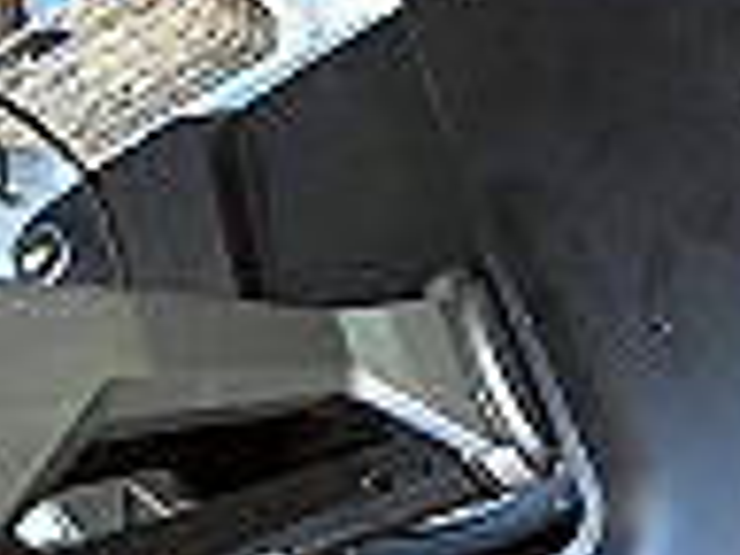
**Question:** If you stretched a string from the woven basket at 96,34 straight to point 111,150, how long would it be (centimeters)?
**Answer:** Roughly 20.4 centimeters.

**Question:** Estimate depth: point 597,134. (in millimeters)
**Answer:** Roughly 401 millimeters.

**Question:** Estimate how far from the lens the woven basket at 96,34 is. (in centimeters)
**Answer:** Roughly 64.9 centimeters.

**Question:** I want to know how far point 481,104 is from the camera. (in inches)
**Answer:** Roughly 17.5 inches.

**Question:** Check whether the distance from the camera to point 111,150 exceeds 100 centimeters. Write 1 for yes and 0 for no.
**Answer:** 0

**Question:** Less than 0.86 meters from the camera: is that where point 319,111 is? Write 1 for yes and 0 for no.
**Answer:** 1

